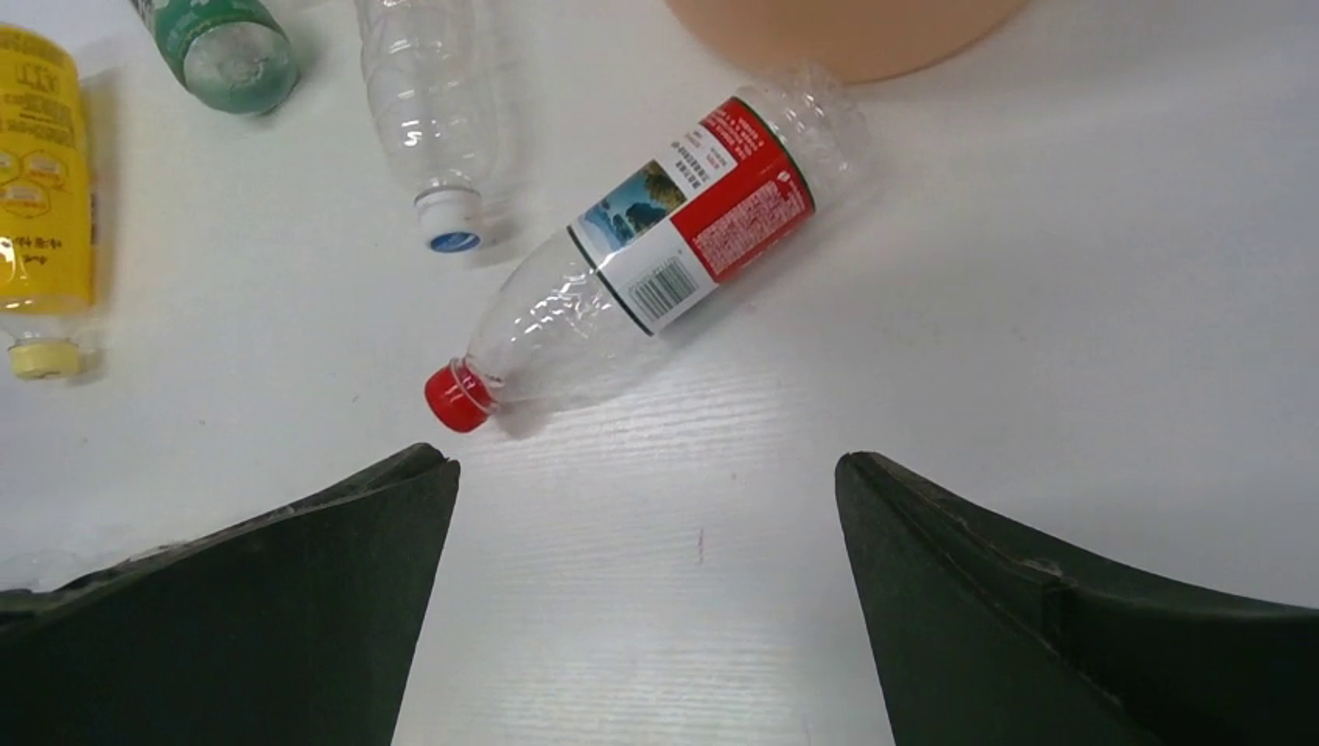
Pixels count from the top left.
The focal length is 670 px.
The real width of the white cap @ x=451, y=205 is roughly 3 cm.
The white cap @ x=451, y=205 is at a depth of 32 cm.
